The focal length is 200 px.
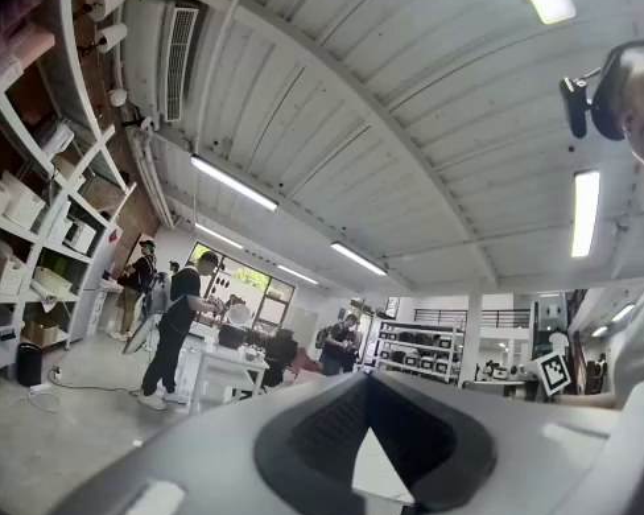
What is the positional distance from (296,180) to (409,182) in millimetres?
1444

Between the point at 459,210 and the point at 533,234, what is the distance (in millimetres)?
1132

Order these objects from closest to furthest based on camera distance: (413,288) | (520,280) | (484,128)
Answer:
(484,128) → (520,280) → (413,288)

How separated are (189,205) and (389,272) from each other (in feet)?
14.752

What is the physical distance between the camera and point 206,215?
4.102 m

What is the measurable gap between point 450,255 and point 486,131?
7.065ft

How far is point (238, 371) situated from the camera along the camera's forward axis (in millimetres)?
1864

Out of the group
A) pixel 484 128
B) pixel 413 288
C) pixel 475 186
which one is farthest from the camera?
pixel 413 288

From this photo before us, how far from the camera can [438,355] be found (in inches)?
111.41

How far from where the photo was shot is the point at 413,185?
1.965 m

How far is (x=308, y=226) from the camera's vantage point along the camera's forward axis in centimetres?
316.0

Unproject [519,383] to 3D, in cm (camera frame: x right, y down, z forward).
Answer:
(30.0, 19.7, 17.5)

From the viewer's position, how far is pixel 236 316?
227.5 cm

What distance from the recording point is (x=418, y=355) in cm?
313.6

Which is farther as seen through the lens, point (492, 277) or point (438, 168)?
point (492, 277)

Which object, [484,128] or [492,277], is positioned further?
[492,277]

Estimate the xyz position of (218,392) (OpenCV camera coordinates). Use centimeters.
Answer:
(-152.5, 182.4, 232.5)

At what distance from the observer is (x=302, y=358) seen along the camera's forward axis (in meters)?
3.775

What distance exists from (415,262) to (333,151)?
98.01 inches

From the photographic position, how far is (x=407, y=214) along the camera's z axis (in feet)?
7.910

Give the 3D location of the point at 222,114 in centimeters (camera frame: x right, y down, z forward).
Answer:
(-114.7, -157.3, 190.4)

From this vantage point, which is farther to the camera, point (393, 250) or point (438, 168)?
point (393, 250)

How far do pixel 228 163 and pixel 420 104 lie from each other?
248.4cm
